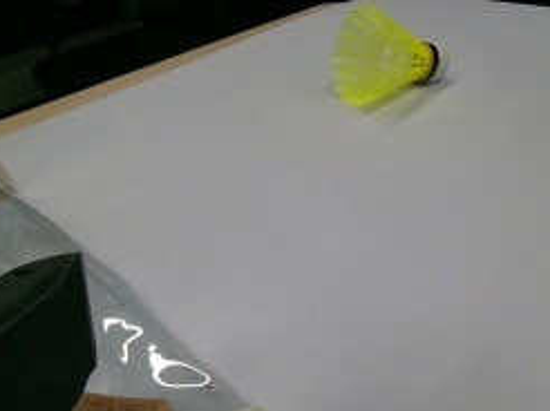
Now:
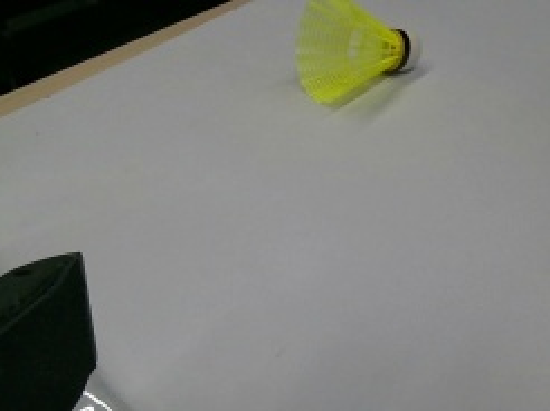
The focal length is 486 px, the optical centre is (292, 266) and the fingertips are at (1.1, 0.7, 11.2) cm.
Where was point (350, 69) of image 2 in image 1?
[381, 77]
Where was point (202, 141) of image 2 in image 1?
[243, 137]
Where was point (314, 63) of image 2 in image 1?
[348, 72]
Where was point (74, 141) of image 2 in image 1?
[128, 134]
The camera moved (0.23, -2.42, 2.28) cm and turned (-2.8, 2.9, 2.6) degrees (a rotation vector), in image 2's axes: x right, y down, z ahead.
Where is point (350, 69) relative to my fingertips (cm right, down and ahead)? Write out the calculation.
In image 1: (381, 77)
Lens distortion: small
With the camera's turn undone = (381, 77) rotated by (2.8, -2.9, -2.6) degrees = (348, 47)
Shift in y = 47 - 69 = -22 px
Pixels from centre = 47 - 266 = -219 px
Depth = (focal length · move down - pixels from centre · move ahead) / shift = (486 · (-2.42) - (-219) · 2.28) / (-22) = (-1176.12 - (-499.32)) / (-22) = -676.8 / (-22) = 30.8 cm
Right of the camera = (x - centre x) · depth / focal length = (350 - 292) · 30.8 / 486 = 3.7 cm
Down from the camera = (y - centre y) · depth / focal length = (69 - 266) · 30.8 / 486 = -12.5 cm
Offset = (right, down, depth) - fingertips = (3.7, -12.5, 30.8) - (1.1, 0.7, 11.2) = (2.6, -13.2, 19.6) cm
Would closing now pinch that exact spot? no
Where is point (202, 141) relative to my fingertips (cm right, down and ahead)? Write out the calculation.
In image 1: (243, 137)
Lens distortion: small
With the camera's turn undone = (243, 137) rotated by (2.8, -2.9, -2.6) degrees = (211, 113)
Shift in y = 113 - 141 = -28 px
Pixels from centre = 113 - 266 = -153 px
Depth = (focal length · move down - pixels from centre · move ahead) / shift = (486 · (-2.42) - (-153) · 2.28) / (-28) = (-1176.12 - (-348.84)) / (-28) = -827.28 / (-28) = 29.5 cm
Right of the camera = (x - centre x) · depth / focal length = (202 - 292) · 29.5 / 486 = -5.5 cm
Down from the camera = (y - centre y) · depth / focal length = (141 - 266) · 29.5 / 486 = -7.6 cm
Offset = (right, down, depth) - fingertips = (-5.5, -7.6, 29.5) - (1.1, 0.7, 11.2) = (-6.6, -8.3, 18.3) cm
Would closing now pinch that exact spot? no
